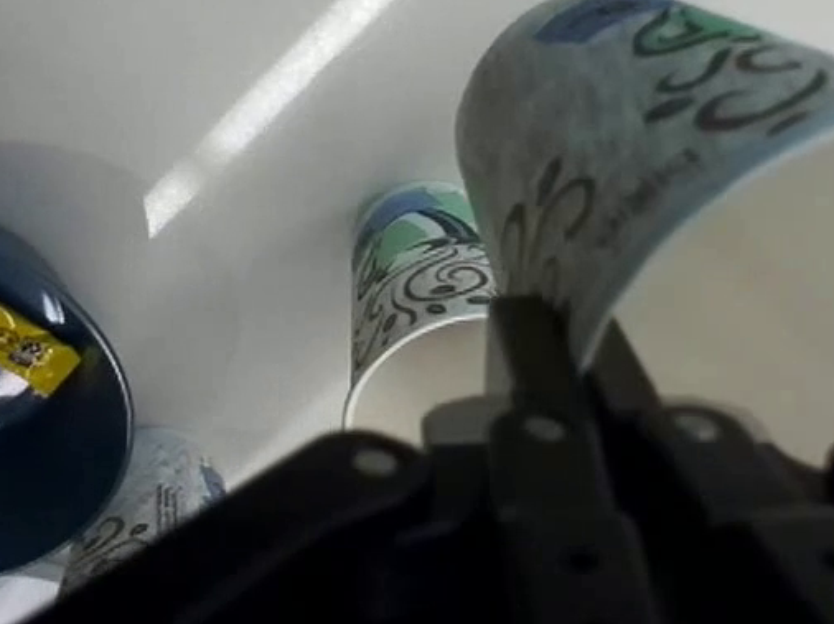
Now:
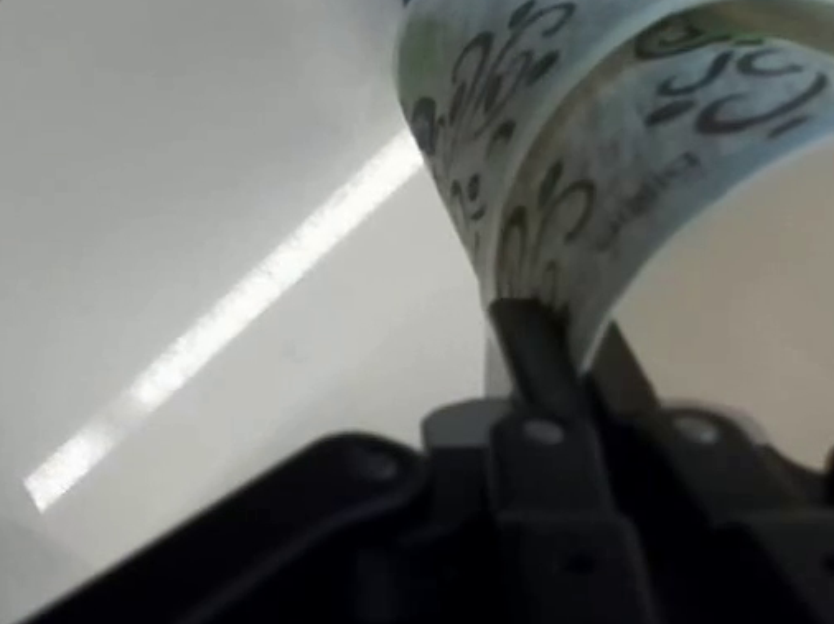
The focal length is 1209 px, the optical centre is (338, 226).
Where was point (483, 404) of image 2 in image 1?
on the gripper
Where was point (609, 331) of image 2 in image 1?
on the gripper
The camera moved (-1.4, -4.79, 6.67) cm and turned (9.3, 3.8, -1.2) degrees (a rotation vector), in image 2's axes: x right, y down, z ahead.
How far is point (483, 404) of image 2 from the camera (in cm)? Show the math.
In image 1: it moves with the camera, so can't triangulate
Depth ≈ 15.0 cm
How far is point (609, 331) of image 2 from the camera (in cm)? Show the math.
In image 1: it moves with the camera, so can't triangulate
Depth ≈ 15.3 cm
